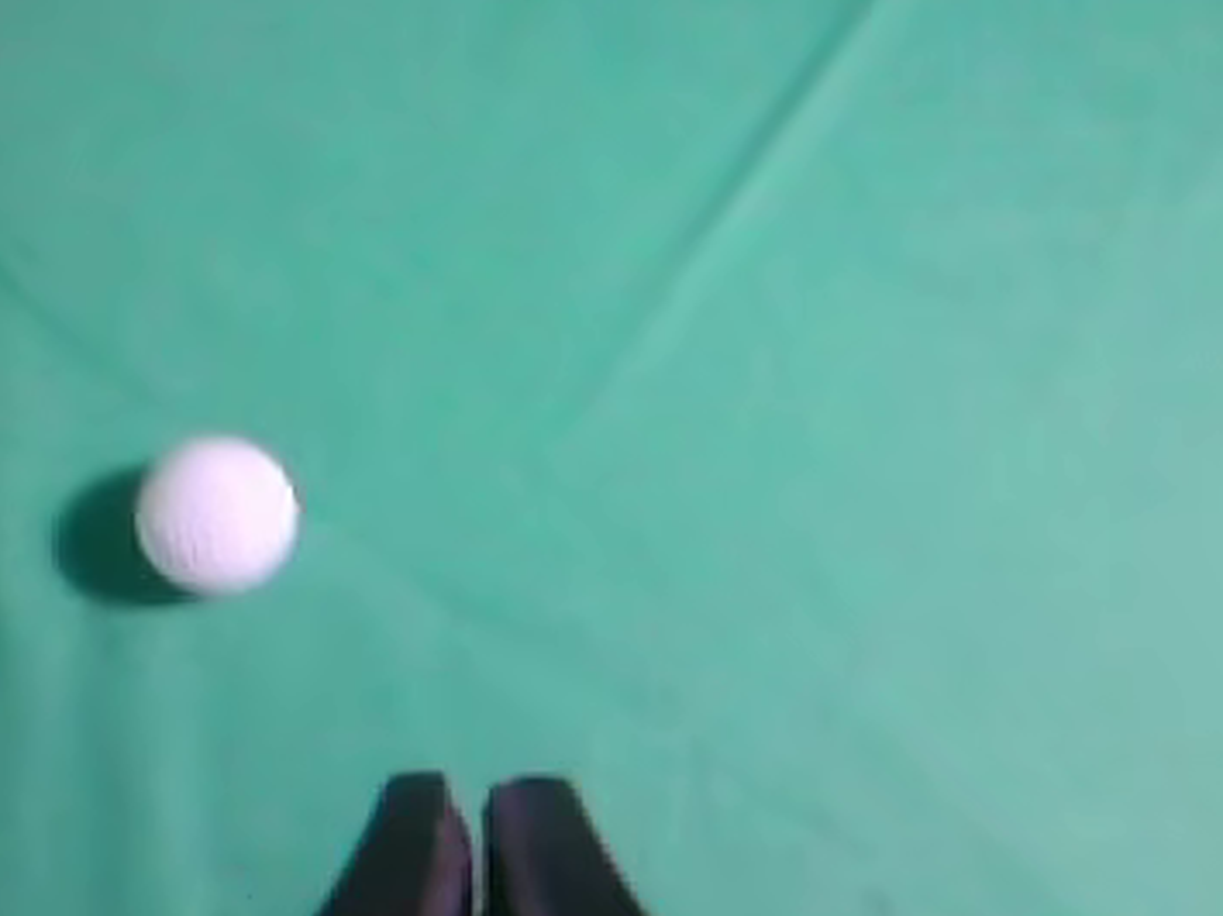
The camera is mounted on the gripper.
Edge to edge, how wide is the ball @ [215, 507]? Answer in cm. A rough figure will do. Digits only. 4
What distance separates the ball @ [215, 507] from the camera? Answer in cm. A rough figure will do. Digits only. 42
